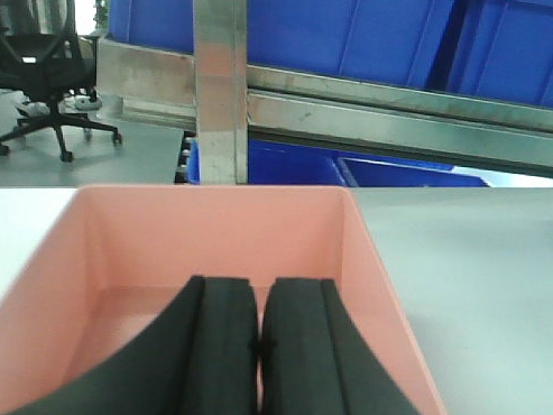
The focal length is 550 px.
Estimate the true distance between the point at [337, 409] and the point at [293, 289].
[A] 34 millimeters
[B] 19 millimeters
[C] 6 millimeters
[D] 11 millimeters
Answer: [A] 34 millimeters
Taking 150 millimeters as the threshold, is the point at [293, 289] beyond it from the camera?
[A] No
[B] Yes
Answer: [A] No
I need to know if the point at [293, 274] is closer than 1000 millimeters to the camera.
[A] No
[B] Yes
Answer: [B] Yes
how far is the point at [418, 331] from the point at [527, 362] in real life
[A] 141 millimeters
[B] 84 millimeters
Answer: [B] 84 millimeters
